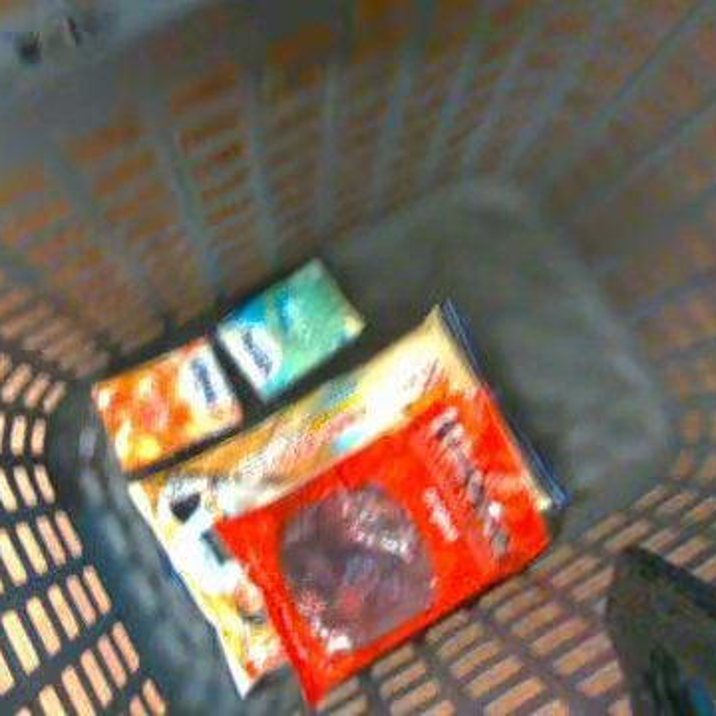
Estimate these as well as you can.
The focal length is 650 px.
In the photo, the small printed pack at (410, 526) is found to the right of the gripper.
The gap between the jaw tips and the teal pack at (301, 321) is about 29.5 cm.
